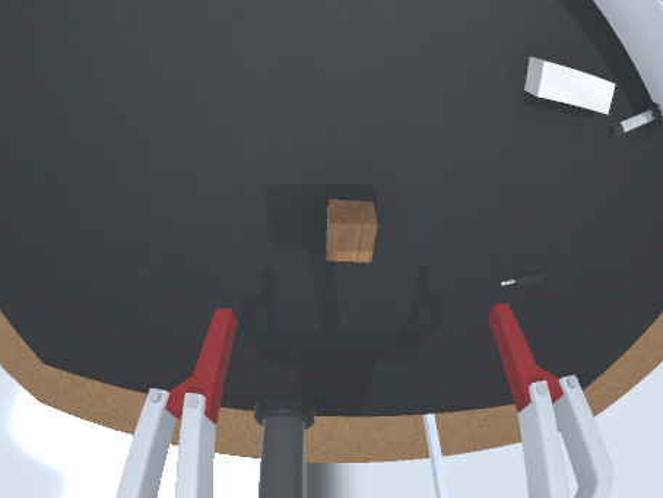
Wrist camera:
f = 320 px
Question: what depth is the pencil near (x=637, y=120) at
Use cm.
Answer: roughly 14.9 centimetres

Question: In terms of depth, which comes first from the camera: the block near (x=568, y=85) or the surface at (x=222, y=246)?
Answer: the block near (x=568, y=85)

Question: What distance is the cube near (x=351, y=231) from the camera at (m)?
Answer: roughly 0.193 metres

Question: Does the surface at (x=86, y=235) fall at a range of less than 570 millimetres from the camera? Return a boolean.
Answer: true

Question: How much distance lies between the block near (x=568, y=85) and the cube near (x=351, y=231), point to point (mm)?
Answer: roughly 166 millimetres

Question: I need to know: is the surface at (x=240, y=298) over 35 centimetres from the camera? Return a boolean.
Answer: false

